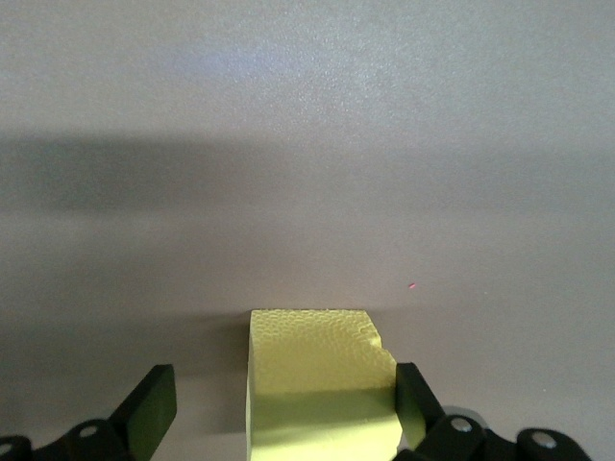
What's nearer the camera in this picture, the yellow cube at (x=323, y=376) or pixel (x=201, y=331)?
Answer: I'd say the yellow cube at (x=323, y=376).
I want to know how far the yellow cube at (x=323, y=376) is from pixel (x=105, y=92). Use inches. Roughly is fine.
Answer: approx 5 in
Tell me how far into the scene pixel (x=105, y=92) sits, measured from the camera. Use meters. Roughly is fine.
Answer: It's roughly 0.14 m from the lens.
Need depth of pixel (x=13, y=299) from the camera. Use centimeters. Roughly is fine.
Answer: The camera is 16 cm from pixel (x=13, y=299).
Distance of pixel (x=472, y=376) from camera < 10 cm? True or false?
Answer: false
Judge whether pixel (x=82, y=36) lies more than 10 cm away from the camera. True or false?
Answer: true
